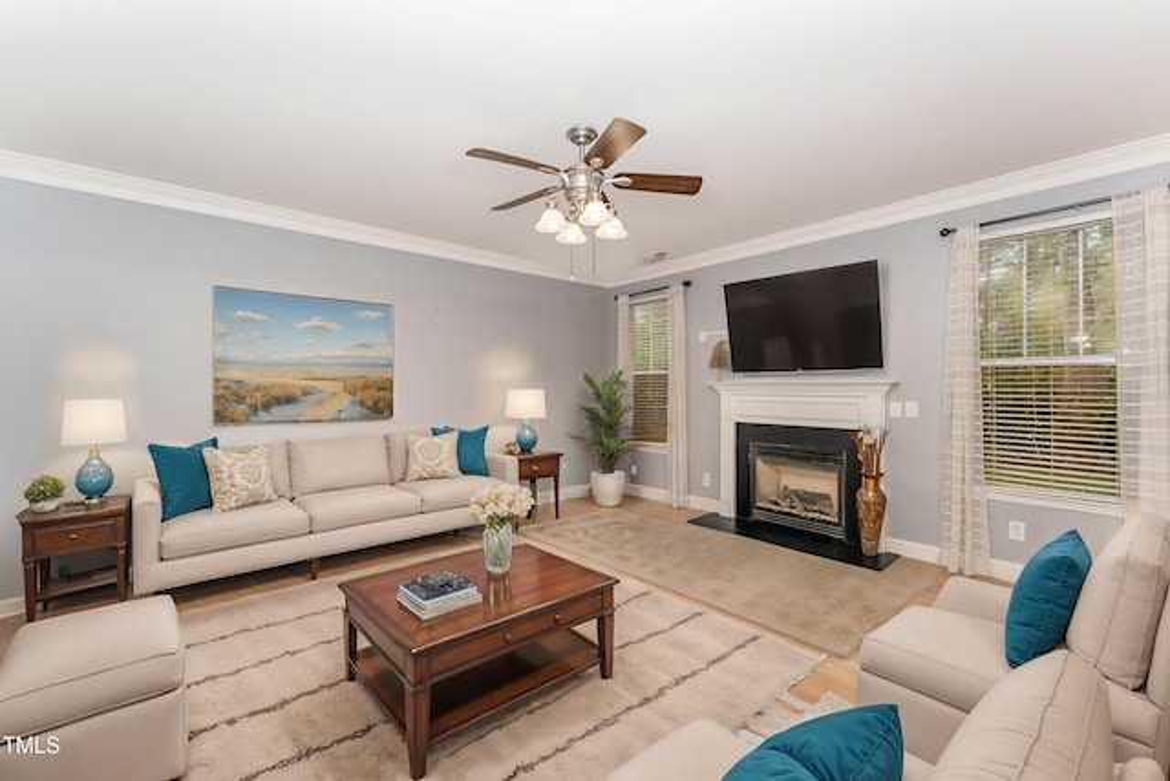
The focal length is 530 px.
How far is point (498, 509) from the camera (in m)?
2.434
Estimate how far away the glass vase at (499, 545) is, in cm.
246.7
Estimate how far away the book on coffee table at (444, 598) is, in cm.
215.2
